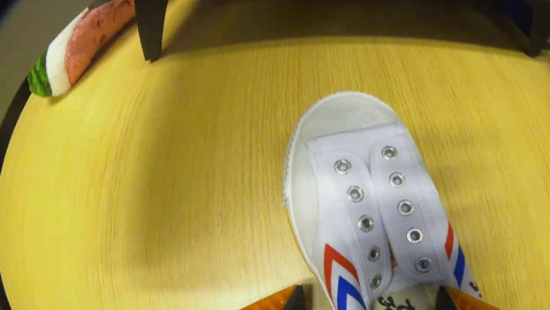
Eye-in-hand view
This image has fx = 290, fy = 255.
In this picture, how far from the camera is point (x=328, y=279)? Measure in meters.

0.115 m.

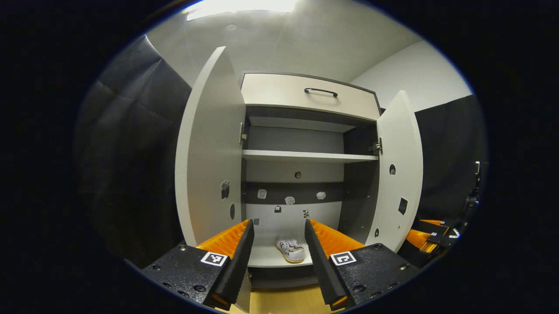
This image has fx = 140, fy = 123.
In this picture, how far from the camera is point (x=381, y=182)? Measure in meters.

0.375 m.

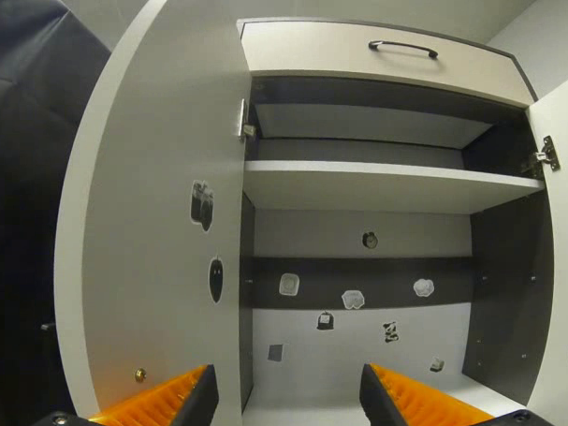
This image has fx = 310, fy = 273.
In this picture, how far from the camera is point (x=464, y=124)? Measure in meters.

0.472 m.

